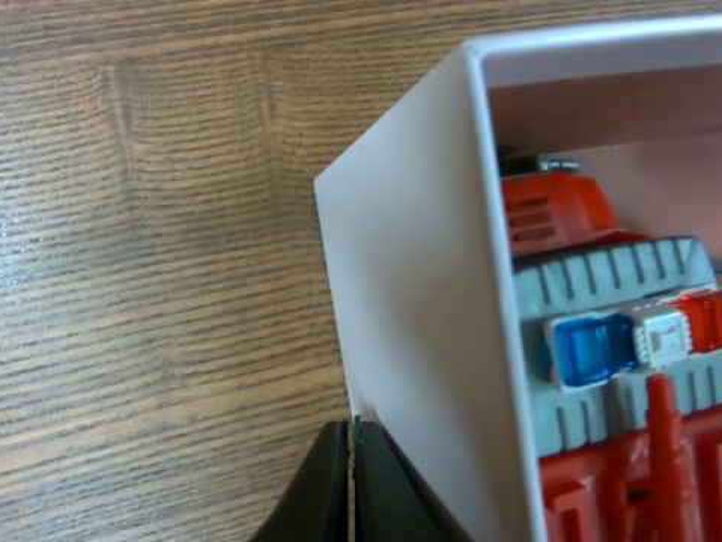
(1) how much further is point (662, 184) than point (149, 190) from the cam
Solution: approximately 0.03 meters
(2) how much further is point (211, 398) than point (591, 470) from the cam
Solution: approximately 0.05 meters
(3) how much further is point (78, 467) than point (721, 325) from the cam
Solution: approximately 0.04 meters
